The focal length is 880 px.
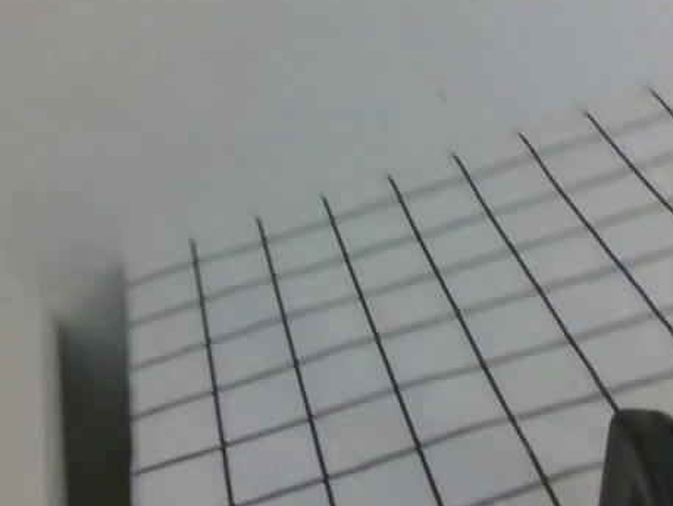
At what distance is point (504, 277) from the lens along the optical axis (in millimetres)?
532

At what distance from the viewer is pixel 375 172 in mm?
627

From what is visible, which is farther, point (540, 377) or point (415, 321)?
point (415, 321)

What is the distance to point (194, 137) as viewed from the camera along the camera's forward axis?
575mm

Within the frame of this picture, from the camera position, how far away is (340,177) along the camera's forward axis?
0.62m

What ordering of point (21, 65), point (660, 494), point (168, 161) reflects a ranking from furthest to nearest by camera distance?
point (168, 161) > point (21, 65) > point (660, 494)

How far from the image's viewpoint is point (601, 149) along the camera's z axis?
60.6 centimetres

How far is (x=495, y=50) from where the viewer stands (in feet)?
1.94

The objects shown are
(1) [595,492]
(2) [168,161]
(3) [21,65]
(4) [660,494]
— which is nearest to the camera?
(4) [660,494]

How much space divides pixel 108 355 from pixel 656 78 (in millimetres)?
446

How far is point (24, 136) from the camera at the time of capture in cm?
54.6

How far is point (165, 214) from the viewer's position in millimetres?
606

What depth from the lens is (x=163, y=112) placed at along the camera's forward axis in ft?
1.83

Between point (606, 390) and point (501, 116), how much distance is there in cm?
23.9

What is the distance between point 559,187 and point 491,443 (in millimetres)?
210

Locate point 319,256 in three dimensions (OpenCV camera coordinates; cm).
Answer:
(-1.1, 0.2, 58.5)

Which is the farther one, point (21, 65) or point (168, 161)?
point (168, 161)

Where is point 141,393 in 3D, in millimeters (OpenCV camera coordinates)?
(-115, 83, 524)

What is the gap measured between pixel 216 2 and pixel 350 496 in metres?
0.29

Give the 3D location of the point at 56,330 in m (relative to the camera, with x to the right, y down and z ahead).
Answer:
(-0.200, 0.055, 0.632)

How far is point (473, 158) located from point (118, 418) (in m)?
0.34

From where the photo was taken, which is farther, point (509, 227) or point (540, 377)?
point (509, 227)

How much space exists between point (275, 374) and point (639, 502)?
425 millimetres
